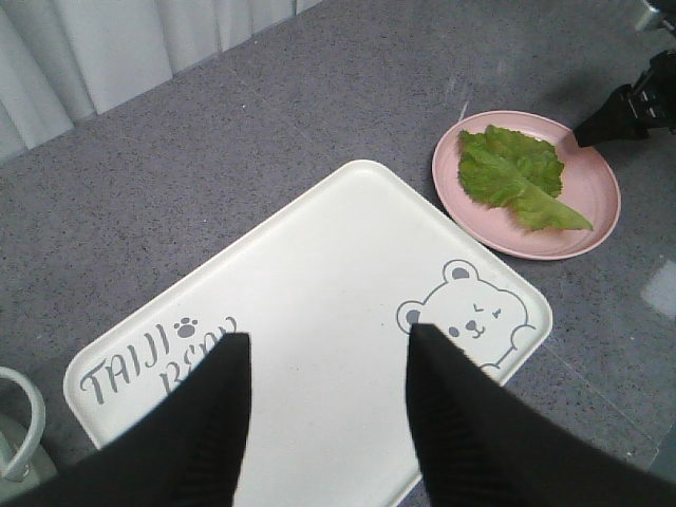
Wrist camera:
To line the gripper up with the cream-white rectangular plastic tray, it needs to move 9 mm right.
